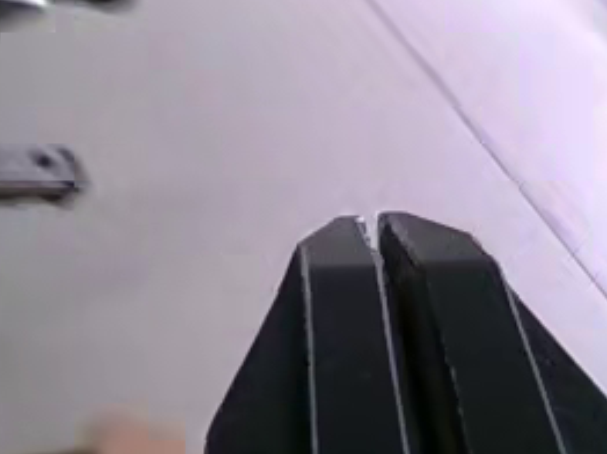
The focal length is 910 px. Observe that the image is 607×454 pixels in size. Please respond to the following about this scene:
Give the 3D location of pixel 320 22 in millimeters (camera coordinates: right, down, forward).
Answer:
(8, -97, 434)

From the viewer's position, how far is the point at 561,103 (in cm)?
40.6

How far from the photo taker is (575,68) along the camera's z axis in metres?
0.431

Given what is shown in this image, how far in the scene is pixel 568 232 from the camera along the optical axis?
34.1 centimetres

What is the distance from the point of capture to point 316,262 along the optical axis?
0.260 ft

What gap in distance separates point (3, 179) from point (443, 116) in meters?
0.219

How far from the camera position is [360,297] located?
0.076m

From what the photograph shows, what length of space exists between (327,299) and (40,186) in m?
0.163

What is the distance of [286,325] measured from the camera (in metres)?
0.074

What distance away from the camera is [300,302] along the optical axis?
2.96 inches

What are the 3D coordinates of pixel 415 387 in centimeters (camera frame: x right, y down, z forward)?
(0.8, 1.2, 6.9)

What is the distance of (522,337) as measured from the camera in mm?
69

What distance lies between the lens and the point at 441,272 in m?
0.076

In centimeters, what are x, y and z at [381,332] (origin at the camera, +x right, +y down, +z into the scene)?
(0.6, 0.8, 7.3)

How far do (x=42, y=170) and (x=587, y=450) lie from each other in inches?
7.24
